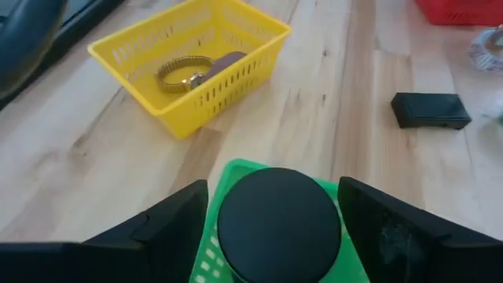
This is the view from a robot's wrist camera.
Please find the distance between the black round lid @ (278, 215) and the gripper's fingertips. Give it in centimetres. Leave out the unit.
1.8

